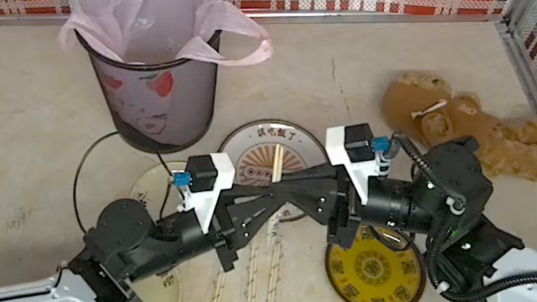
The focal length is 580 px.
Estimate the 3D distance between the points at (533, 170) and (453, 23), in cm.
44.1
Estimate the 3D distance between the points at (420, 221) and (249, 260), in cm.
33.3
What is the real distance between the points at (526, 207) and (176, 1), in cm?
65.2
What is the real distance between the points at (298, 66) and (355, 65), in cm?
11.1
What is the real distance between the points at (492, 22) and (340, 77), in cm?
38.0
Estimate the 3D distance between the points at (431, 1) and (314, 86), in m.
0.343
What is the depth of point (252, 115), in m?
1.078
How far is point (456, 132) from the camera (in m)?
0.939
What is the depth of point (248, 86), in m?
1.117
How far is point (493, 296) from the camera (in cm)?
57.3
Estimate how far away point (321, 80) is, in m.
1.155
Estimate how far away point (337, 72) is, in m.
1.149
